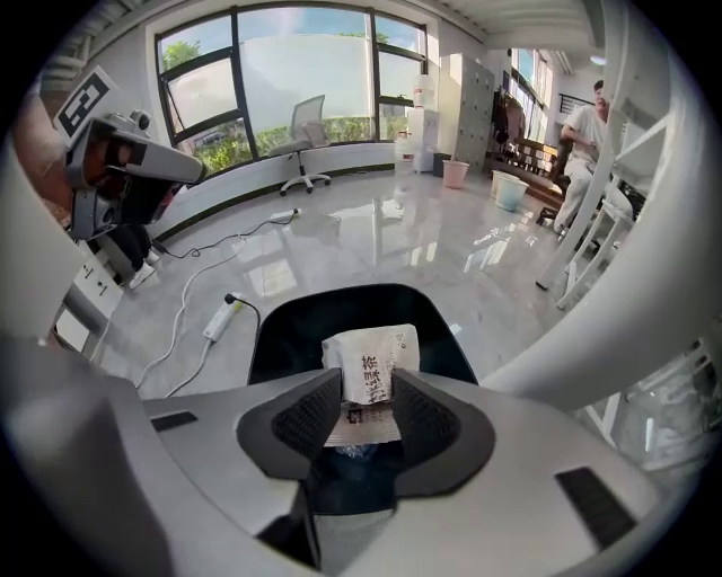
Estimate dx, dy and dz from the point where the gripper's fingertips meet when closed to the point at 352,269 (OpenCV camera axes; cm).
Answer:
(-4.0, -11.8, 54.8)

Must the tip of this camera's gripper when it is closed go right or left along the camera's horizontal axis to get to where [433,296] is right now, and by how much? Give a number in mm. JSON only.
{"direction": "right", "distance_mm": 236}

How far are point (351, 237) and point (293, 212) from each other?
0.566 m

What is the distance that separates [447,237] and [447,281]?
34.4 cm

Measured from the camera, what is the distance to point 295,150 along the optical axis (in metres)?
1.205

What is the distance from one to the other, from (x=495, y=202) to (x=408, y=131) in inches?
59.20

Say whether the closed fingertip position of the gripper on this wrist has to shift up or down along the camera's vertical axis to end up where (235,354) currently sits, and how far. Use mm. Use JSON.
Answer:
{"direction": "down", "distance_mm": 150}

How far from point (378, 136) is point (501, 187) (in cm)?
191.2

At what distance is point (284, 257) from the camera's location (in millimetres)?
743

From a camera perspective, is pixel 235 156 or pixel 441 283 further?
pixel 235 156

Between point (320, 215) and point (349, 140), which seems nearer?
point (320, 215)

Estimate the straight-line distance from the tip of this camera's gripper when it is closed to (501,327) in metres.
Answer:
0.550

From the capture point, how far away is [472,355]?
1.285ft

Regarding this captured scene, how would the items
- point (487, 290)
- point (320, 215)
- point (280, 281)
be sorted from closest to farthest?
point (487, 290)
point (280, 281)
point (320, 215)

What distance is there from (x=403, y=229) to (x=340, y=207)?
1.741ft

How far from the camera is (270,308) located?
0.539 meters

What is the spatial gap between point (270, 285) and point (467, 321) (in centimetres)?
70.7

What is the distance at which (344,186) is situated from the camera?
157.2 centimetres

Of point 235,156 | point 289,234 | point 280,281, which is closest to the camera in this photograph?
point 280,281

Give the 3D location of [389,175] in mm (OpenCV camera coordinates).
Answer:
(314, -1403, 1906)

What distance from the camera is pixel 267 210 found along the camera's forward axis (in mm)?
1272

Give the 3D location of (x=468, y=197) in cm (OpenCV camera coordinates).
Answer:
(94.0, -80.6, 129.9)

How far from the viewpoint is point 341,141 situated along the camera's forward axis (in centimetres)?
192.9

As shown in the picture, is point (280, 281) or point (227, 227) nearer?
point (280, 281)

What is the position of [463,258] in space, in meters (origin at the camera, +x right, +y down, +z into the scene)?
(0.430, -0.123, 0.680)

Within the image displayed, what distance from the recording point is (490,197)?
1352mm

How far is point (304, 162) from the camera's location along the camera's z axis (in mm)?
1672
